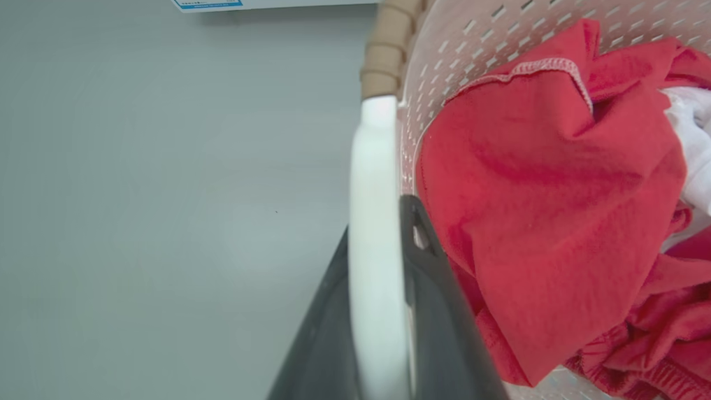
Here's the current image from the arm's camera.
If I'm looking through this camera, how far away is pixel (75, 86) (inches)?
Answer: 14.5 inches
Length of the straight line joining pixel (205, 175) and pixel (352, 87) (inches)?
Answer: 7.2 inches
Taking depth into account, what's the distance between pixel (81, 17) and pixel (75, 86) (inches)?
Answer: 2.9 inches
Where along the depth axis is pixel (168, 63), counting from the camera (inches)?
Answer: 14.6 inches
